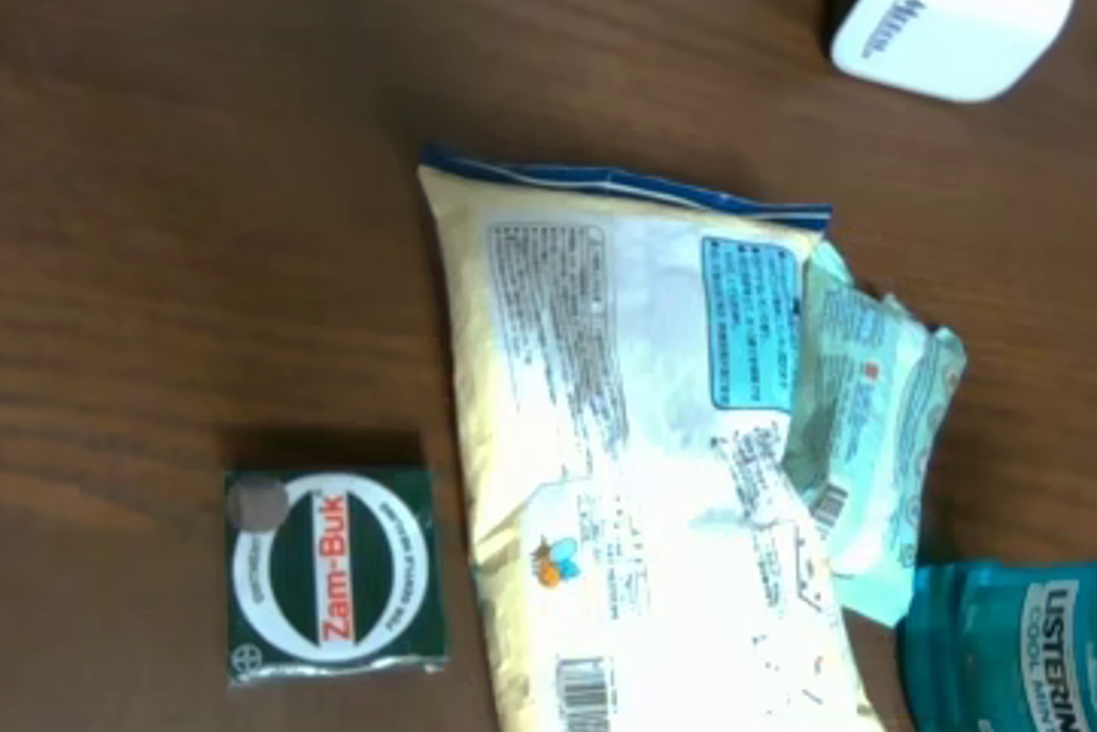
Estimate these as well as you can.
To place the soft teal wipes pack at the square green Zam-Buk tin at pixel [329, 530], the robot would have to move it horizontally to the left in the image.
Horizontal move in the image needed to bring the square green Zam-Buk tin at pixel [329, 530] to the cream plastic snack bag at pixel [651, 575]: right.
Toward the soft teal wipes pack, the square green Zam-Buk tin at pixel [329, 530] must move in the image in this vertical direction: up.
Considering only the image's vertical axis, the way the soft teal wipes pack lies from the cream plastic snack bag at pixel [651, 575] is up.
